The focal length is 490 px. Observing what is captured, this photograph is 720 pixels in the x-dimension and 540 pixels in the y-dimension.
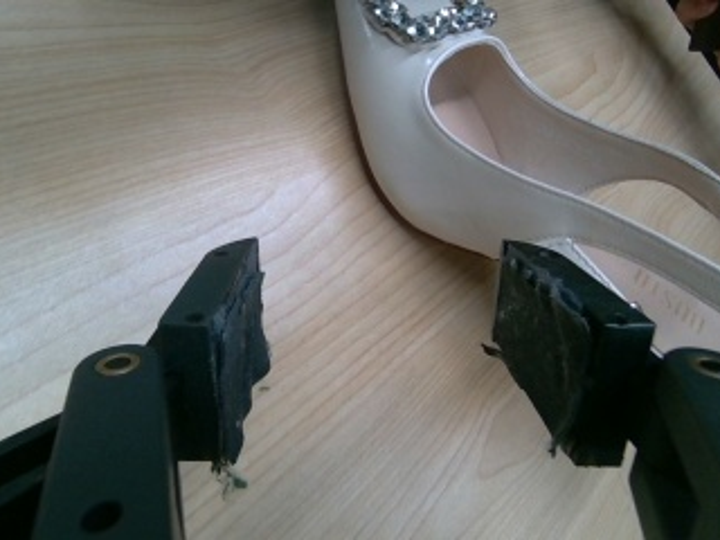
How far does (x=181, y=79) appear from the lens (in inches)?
6.80

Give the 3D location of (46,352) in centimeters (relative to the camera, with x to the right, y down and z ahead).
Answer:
(-8.3, 2.2, 12.4)

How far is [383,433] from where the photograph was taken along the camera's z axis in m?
0.169

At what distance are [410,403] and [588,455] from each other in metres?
0.101

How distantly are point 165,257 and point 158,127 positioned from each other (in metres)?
0.047

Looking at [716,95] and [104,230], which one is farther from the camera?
[716,95]

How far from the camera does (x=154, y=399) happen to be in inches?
2.40

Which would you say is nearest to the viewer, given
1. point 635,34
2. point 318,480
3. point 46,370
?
point 46,370

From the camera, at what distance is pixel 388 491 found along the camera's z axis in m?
0.163

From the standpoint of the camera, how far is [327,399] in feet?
0.531

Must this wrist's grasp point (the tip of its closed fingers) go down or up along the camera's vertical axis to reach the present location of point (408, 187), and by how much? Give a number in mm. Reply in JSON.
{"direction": "up", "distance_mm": 33}

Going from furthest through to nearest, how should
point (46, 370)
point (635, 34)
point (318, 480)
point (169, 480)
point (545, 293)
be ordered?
point (635, 34) → point (318, 480) → point (46, 370) → point (545, 293) → point (169, 480)

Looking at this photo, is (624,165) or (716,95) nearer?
(624,165)

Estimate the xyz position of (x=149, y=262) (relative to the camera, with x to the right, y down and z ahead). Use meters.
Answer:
(-0.064, -0.002, 0.146)

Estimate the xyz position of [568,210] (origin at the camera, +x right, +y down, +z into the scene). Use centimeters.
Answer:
(6.4, -1.9, 15.6)

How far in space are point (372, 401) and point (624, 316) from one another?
0.358ft

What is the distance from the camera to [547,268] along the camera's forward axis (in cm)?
9.1

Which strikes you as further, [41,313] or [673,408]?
[41,313]

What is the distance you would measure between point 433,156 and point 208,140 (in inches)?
3.18

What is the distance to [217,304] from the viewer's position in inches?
2.92

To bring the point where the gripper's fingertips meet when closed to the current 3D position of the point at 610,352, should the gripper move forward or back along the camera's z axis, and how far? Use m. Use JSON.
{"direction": "back", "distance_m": 0.038}

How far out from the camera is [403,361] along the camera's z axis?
0.183 meters

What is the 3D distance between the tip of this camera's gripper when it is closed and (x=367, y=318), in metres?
0.071

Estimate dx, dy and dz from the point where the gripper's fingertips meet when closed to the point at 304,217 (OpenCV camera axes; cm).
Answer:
(-2.4, -2.2, 6.9)

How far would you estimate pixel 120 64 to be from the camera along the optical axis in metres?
0.162

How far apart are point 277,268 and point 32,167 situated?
0.262 ft

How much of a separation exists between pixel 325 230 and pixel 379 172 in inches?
1.32
